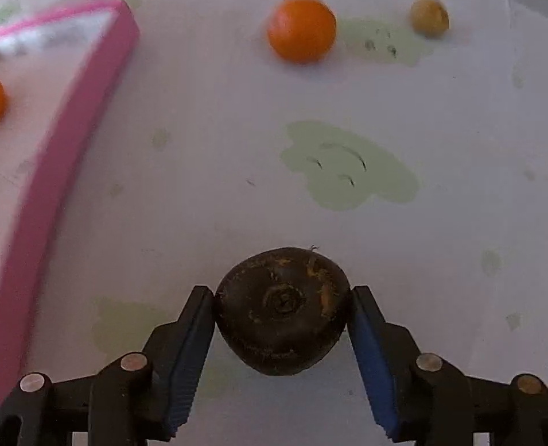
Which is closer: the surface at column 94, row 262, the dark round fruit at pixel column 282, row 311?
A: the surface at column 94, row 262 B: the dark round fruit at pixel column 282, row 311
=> B
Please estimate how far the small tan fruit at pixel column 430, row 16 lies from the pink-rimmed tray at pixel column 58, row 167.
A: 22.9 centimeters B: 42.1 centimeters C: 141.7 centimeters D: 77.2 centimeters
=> A
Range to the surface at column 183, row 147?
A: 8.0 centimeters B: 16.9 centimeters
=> B
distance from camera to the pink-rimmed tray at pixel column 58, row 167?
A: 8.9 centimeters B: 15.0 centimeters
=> B
